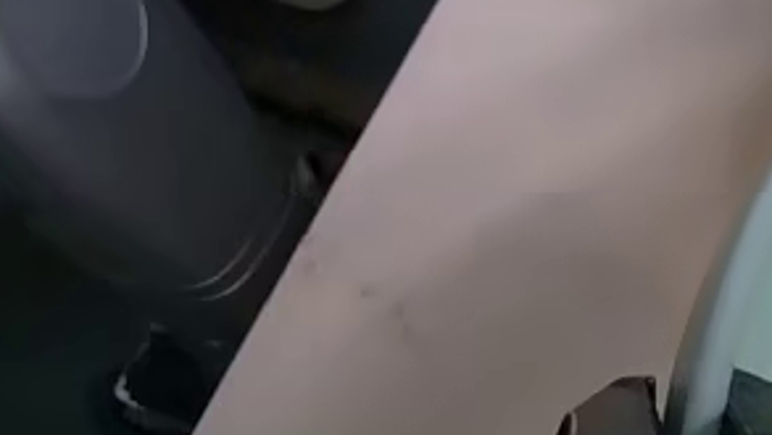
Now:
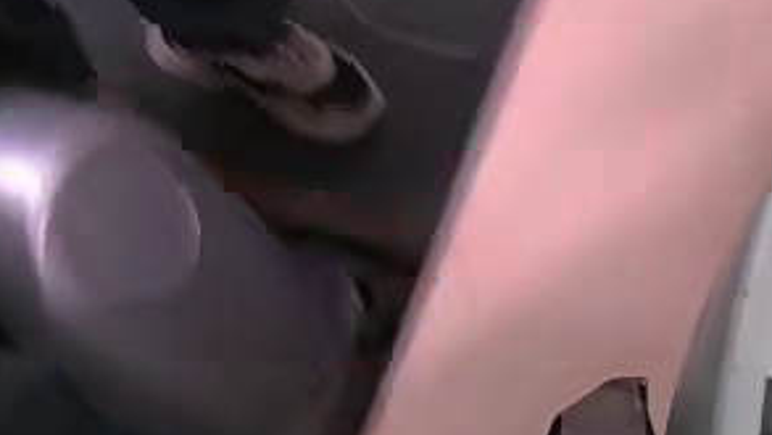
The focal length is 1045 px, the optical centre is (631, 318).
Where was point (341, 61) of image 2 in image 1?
out of view
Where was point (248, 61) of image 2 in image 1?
out of view
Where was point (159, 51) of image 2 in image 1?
out of view
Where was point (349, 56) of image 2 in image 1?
out of view
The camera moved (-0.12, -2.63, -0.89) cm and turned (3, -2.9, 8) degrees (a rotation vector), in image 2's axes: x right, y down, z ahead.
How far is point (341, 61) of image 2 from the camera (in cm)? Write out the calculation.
Match in image 1: out of view, so can't triangulate
Depth ≈ 107.9 cm
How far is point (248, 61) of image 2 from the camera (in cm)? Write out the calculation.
Match in image 1: out of view, so can't triangulate
Depth ≈ 98.4 cm
